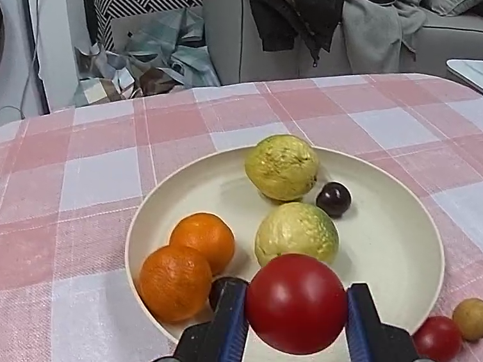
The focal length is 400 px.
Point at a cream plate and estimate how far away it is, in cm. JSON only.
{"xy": [390, 244], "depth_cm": 33.9}
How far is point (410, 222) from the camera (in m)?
0.342
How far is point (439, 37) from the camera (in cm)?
157.4
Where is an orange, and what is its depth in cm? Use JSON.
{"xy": [205, 232], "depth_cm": 28.8}
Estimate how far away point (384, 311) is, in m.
0.284
